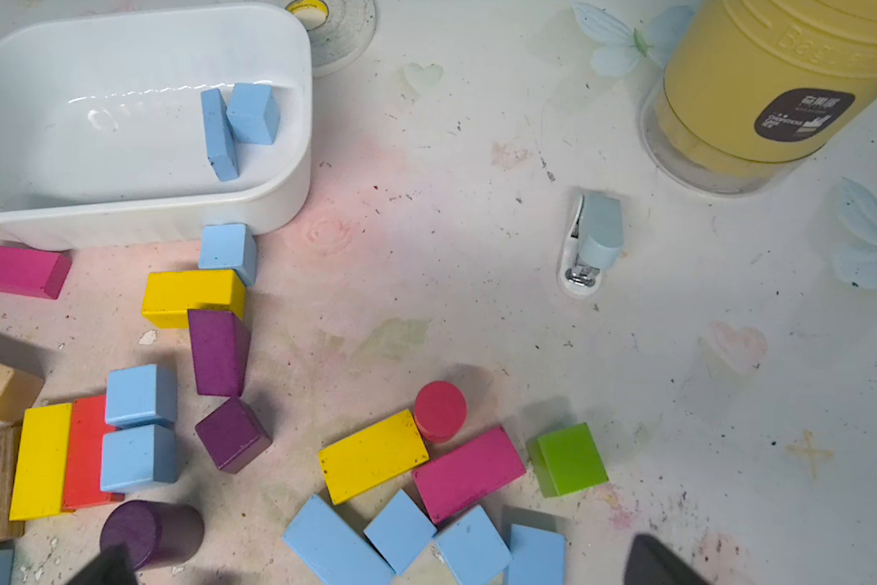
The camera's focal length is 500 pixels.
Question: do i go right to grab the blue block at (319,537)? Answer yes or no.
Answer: No.

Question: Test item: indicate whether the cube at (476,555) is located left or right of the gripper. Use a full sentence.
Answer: With respect to the fingers, the cube at (476,555) is located on the right.

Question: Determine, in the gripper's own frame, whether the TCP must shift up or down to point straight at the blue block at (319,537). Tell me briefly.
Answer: It's down in the gripper's frame.

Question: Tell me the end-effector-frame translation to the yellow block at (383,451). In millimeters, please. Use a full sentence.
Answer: The gripper should go 7 mm to the right, 128 mm down and 155 mm forward.

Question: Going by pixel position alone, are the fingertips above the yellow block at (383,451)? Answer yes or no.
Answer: No.

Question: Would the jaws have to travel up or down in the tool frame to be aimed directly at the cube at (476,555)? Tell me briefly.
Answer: Move the gripper down.

